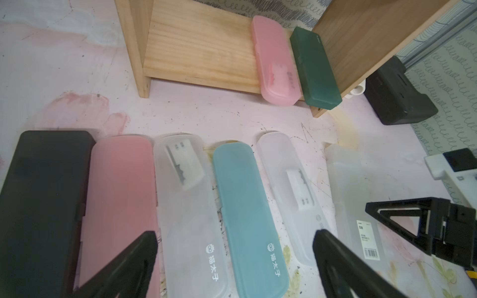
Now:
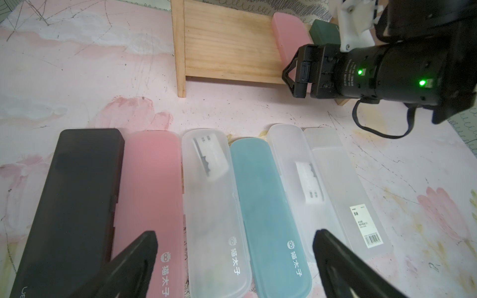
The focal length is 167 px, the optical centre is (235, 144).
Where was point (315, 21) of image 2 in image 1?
[296, 28]
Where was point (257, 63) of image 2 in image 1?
[227, 69]
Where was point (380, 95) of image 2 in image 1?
moved
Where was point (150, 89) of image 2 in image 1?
[108, 86]
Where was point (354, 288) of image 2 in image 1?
on the gripper
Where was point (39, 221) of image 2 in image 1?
out of view
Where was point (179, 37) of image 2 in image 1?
[130, 35]
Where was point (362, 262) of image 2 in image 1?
on the gripper
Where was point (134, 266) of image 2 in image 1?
on the gripper
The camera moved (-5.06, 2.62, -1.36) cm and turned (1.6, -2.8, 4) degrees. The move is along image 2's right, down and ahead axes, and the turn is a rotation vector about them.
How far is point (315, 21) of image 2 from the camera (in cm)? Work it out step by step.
Match in image 1: (296, 28)
Lens distortion: small, but non-square pixels can throw off triangulation
Depth ≈ 40.2 cm
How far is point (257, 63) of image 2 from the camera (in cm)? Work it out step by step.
Match in image 1: (227, 69)
Lens distortion: small, but non-square pixels can throw off triangulation
Depth ≈ 31.7 cm
